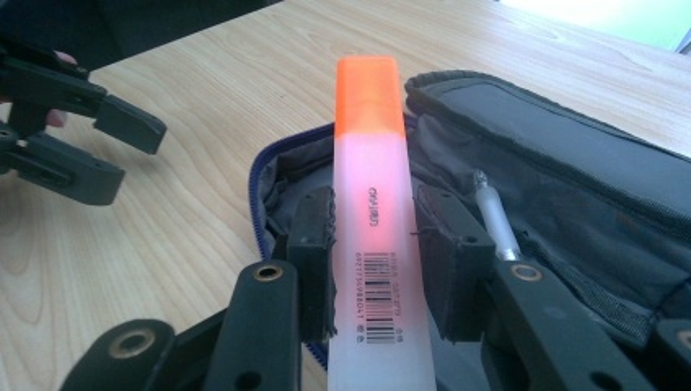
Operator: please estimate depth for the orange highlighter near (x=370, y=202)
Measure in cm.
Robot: 9.8 centimeters
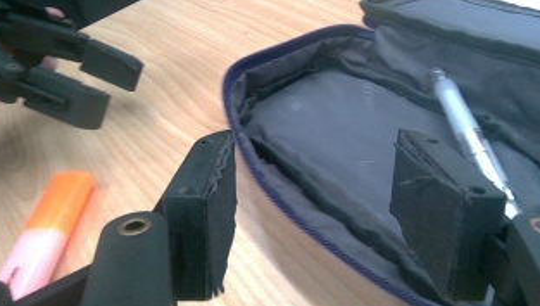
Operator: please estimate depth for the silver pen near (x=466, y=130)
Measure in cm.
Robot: 18.2 centimeters
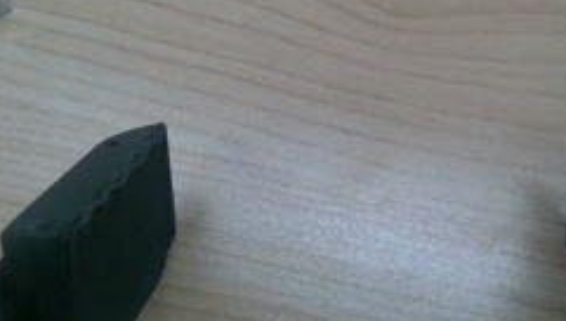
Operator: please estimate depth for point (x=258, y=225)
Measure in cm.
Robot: 10.6 centimeters
